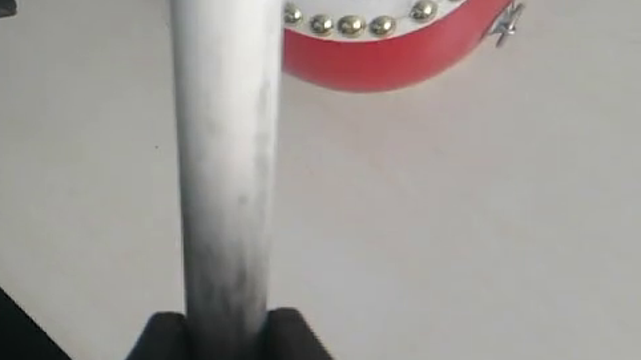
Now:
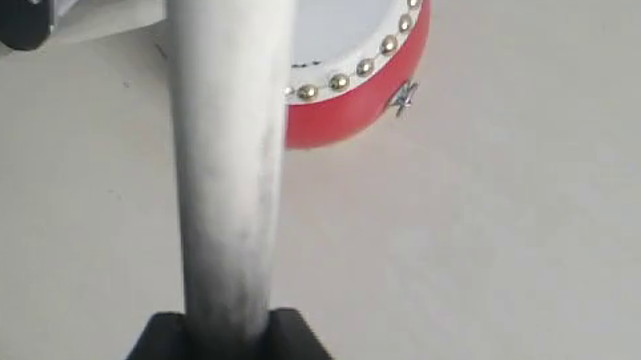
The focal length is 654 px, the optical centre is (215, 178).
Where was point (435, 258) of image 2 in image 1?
[542, 218]
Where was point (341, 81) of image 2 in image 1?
[425, 9]
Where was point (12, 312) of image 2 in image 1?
[59, 280]
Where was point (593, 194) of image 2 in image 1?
out of view
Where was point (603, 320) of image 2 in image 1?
out of view
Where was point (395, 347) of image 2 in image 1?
[492, 323]
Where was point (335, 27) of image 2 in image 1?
out of view
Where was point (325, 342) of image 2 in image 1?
[406, 316]
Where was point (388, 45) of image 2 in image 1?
out of view
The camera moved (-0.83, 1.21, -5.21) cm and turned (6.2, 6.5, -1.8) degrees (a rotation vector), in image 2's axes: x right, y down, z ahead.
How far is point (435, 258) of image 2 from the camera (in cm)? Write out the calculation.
In image 1: (542, 218)
Lens distortion: small
Corrected for the turn = (542, 218) rotated by (-6.2, -6.5, 1.8) degrees = (455, 295)
Parallax in y = 295 − 258 = 37 px
Pixels from centre = 295 − 178 = 117 px
Depth = (focal length × move down − pixels from centre × move ahead) ÷ parallax = (654 × 1.21 − 117 × (-5.21)) ÷ 37 = (791.34 − (-609.57)) ÷ 37 = 1400.91 ÷ 37 = 37.9 cm
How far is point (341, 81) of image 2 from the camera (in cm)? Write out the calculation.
In image 1: (425, 9)
Lens distortion: small
Corrected for the turn = (425, 9) rotated by (-6.2, -6.5, 1.8) degrees = (346, 92)
Parallax in y = 92 − 81 = 11 px
Pixels from centre = 92 − 178 = -86 px
Depth = (focal length × move down − pixels from centre × move ahead) ÷ parallax = (654 × 1.21 − (-86) × (-5.21)) ÷ 11 = (791.34 − 448.06) ÷ 11 = 343.28 ÷ 11 = 31.2 cm
